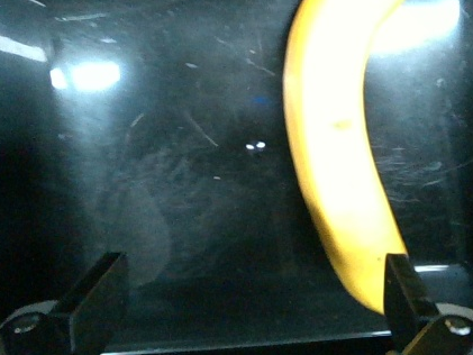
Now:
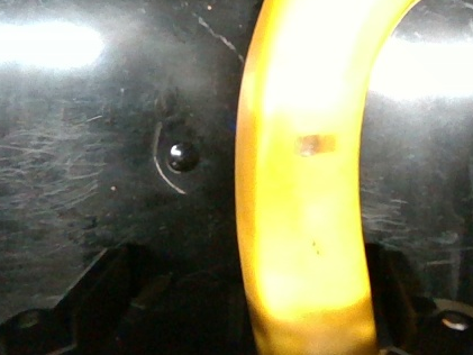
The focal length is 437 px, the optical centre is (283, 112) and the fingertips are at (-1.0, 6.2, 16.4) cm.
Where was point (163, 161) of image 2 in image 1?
[244, 154]
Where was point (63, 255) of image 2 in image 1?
[195, 225]
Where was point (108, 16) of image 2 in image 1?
[188, 69]
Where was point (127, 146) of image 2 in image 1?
[220, 149]
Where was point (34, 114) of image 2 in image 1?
[157, 142]
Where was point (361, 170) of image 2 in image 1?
[369, 134]
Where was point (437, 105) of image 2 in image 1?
[412, 82]
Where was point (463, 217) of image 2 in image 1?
[442, 150]
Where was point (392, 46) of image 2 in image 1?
[376, 49]
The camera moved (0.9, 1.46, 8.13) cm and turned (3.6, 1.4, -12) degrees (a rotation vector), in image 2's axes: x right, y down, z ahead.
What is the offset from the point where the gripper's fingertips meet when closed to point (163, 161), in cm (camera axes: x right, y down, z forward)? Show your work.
Same point in image 1: (244, 154)
Lens distortion: small
With the camera's turn undone = (244, 154) rotated by (-3.6, -1.4, 12) degrees = (222, 172)
Parallax in x = 222 − 163 = 59 px
Pixels from centre = 222 − 283 = -61 px
Depth = (focal length × move right − pixels from centre × move ahead) ÷ parallax = (437 × 0.9 − (-61) × 8.13) ÷ 59 = (393.3 − (-495.93)) ÷ 59 = 889.23 ÷ 59 = 15.1 cm
Right of the camera = (x − centre x) × depth ÷ focal length = (163 − 283) × 15.1 ÷ 437 = -4.1 cm
Down from the camera = (y − centre y) × depth ÷ focal length = (161 − 112) × 15.1 ÷ 437 = 1.7 cm
Offset = (right, down, depth) − fingertips = (-4.1, 1.7, 15.1) − (-1.0, 6.2, 16.4) = (-3.1, -4.5, -1.3) cm
Is that point where the fingertips would close? no
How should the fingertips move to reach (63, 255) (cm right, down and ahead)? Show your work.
Same point in image 1: (195, 225)
Lens distortion: small
With the camera's turn undone = (195, 225) rotated by (-3.6, -1.4, 12) degrees = (157, 233)
Parallax in x = 157 − 63 = 94 px
Pixels from centre = 157 − 283 = -126 px
Depth = (focal length × move right − pixels from centre × move ahead) ÷ parallax = (437 × 0.9 − (-126) × 8.13) ÷ 94 = (393.3 − (-1024.38)) ÷ 94 = 1417.68 ÷ 94 = 15.1 cm
Right of the camera = (x − centre x) × depth ÷ focal length = (63 − 283) × 15.1 ÷ 437 = -7.6 cm
Down from the camera = (y − centre y) × depth ÷ focal length = (255 − 112) × 15.1 ÷ 437 = 4.9 cm
Offset = (right, down, depth) − fingertips = (-7.6, 4.9, 15.1) − (-1.0, 6.2, 16.4) = (-6.6, -1.3, -1.3) cm
Is that point where the fingertips would close? no
